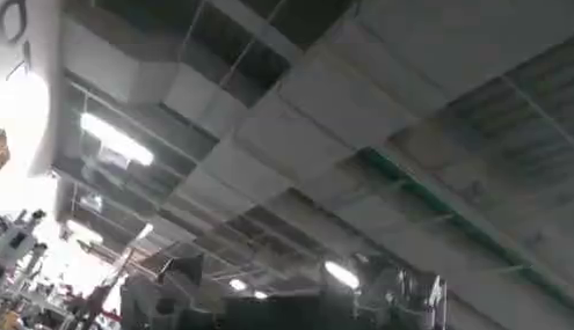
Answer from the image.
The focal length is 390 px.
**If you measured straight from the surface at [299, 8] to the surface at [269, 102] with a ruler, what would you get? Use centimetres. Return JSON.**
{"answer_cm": 103}

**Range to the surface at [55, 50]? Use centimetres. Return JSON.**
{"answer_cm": 486}

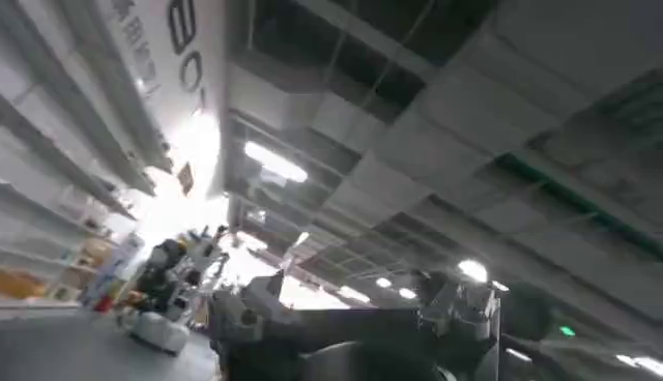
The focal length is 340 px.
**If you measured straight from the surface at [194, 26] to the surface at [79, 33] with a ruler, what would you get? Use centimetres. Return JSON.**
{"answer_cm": 166}

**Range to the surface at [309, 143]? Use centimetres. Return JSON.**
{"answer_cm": 637}

